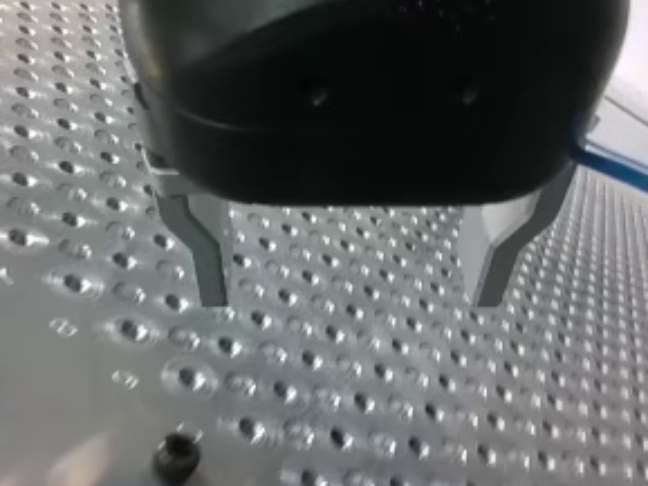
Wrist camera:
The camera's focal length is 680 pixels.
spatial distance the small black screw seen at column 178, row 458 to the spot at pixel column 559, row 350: 21 cm
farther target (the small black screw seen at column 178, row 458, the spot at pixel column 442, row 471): the spot at pixel column 442, row 471
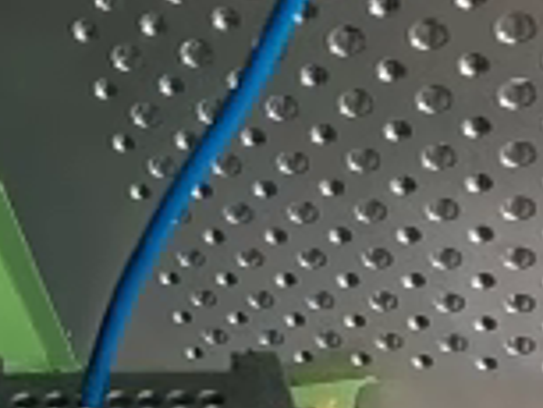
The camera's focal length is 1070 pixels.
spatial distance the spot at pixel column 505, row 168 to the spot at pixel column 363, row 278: 6 cm
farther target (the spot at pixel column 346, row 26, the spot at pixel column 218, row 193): the spot at pixel column 218, row 193
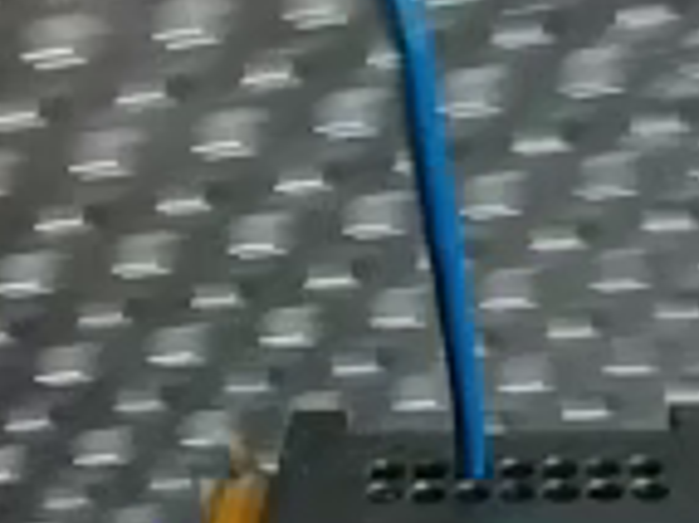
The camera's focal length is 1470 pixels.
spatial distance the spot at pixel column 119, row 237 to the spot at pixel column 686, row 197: 10 cm
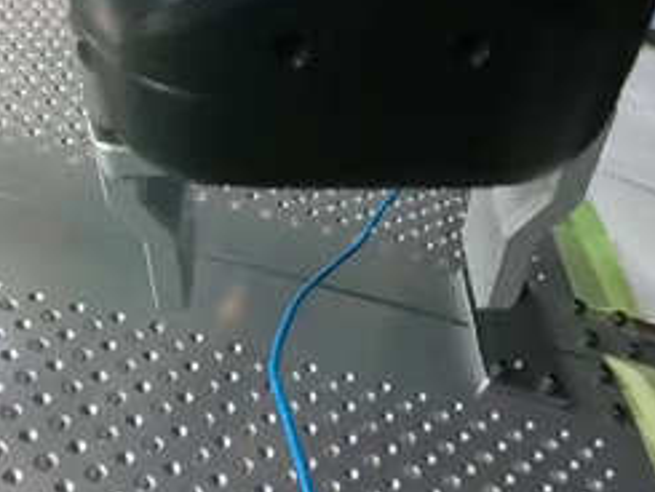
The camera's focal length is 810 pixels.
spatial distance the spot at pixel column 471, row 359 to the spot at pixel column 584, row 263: 17 cm
